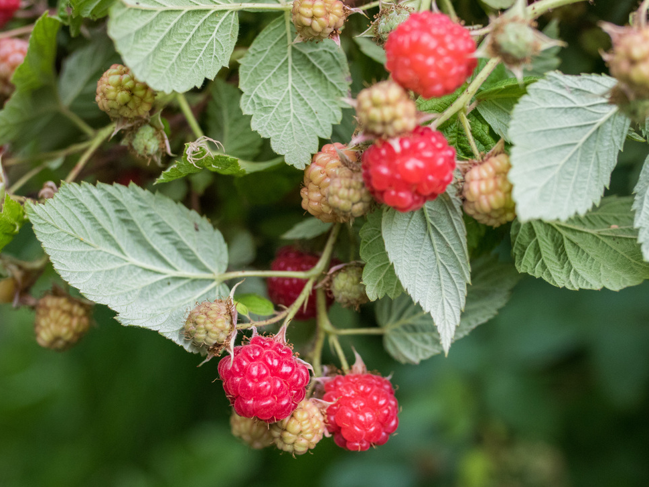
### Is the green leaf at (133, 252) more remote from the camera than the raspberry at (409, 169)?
yes

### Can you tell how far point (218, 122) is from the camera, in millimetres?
roughly 208 millimetres

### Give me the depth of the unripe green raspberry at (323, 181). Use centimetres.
roughly 16.4 centimetres

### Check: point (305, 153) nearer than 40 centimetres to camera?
yes

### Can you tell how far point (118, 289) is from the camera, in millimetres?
roughly 179 millimetres

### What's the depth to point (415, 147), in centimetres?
roughly 14.7 centimetres

